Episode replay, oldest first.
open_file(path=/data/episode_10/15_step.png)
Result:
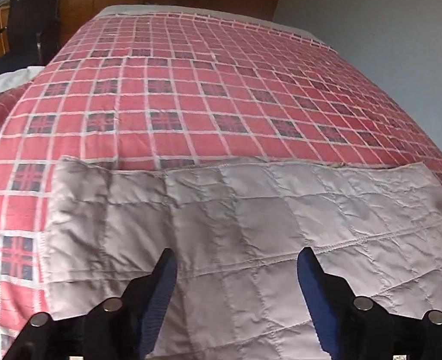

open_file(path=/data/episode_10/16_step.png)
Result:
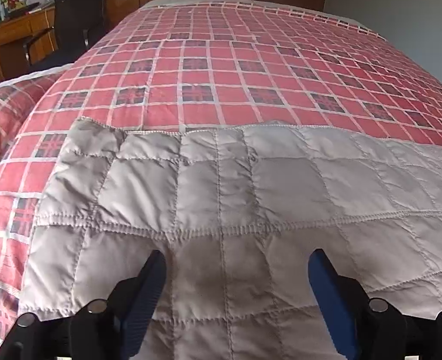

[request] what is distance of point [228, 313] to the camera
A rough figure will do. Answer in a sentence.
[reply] It's roughly 0.12m from the lens.
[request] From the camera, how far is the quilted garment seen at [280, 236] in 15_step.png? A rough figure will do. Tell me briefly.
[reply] Approximately 0.21m.
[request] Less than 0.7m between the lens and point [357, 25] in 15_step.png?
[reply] no
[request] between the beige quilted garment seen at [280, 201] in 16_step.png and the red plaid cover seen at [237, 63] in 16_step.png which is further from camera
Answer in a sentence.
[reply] That would be the red plaid cover.
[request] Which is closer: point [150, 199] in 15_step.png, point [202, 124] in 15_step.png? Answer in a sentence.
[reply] Point [150, 199] in 15_step.png is nearer the lens.
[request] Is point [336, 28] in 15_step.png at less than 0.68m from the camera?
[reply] no
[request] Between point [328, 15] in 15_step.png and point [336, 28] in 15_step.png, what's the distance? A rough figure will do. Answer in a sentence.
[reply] It comes to 0.17m.
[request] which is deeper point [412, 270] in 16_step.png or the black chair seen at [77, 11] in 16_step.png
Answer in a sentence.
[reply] The black chair seen at [77, 11] in 16_step.png is more distant.
